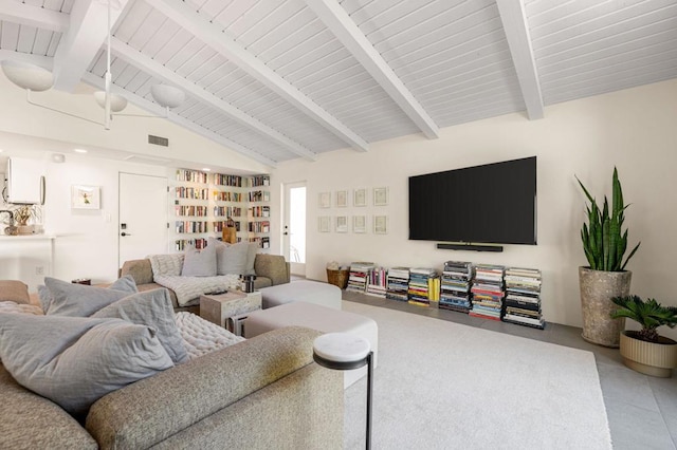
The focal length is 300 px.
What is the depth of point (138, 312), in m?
1.190
